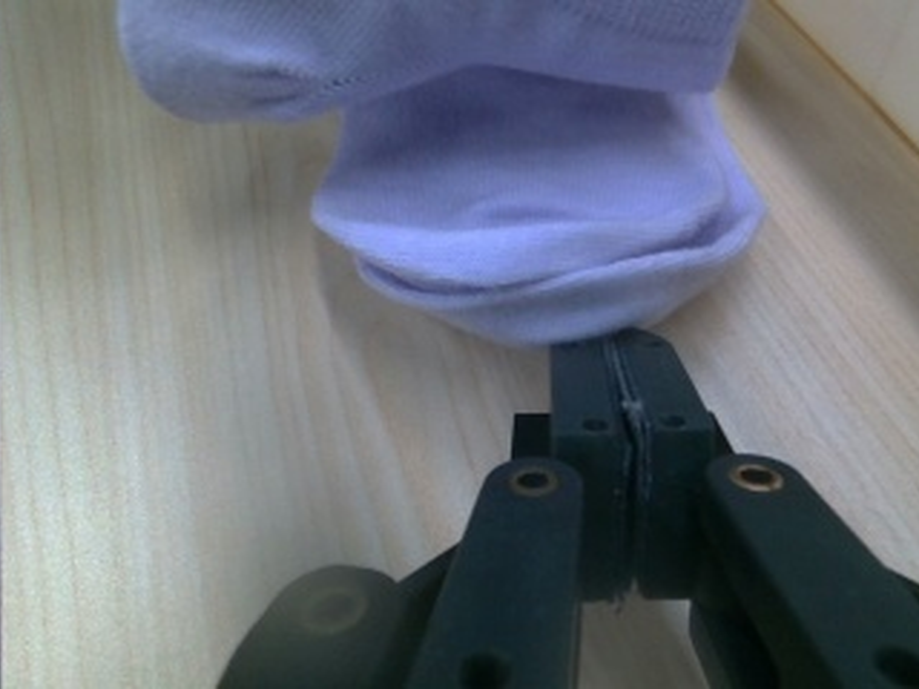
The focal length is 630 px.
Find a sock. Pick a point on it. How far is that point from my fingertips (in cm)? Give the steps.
Where the fingertips would meet: pixel (599, 380), depth ≈ 11.2 cm
Sock: pixel (231, 58), depth ≈ 9.8 cm
Forward = object depth − fingertip depth = 9.8 − 11.2 = -1.4 cm
Right of the fingertips ≈ -5.9 cm
Down from the fingertips ≈ -5.2 cm
Distance = √(forward² + right² + down²) = √((-1.4)² + (-5.9)² + (-5.2)²) = 8.0 cm
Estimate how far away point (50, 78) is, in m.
0.16
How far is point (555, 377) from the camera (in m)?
0.08
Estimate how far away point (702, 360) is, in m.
0.12
